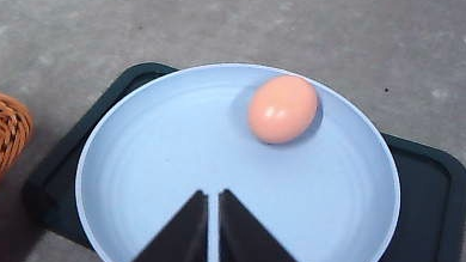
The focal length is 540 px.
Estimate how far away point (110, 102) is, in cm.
42.0
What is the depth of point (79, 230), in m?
0.337
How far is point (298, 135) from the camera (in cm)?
37.3
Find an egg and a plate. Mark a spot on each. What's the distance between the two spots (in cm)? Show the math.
Egg: pixel (284, 104), depth ≈ 36.4 cm
Plate: pixel (322, 190), depth ≈ 35.4 cm
Offset across the image ≈ 6.0 cm
Depth offset = 36.4 - 35.4 = 1.0 cm
Straight-line distance = √(offset across the image² + depth offset²) = √(6.0² + 1.0²) = 6.1 cm
